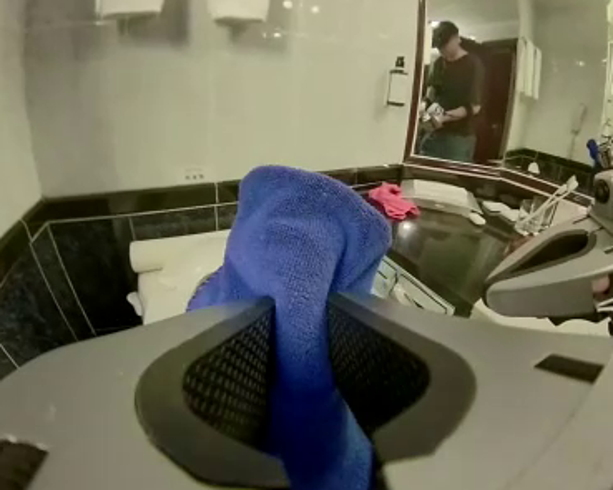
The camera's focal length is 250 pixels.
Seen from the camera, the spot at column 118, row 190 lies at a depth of 0.53m.
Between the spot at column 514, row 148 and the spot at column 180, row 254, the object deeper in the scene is the spot at column 514, row 148.
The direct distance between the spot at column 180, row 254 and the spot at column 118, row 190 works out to 0.26m.
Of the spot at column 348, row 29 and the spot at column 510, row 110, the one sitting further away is the spot at column 510, row 110.
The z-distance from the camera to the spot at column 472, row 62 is 0.65m.
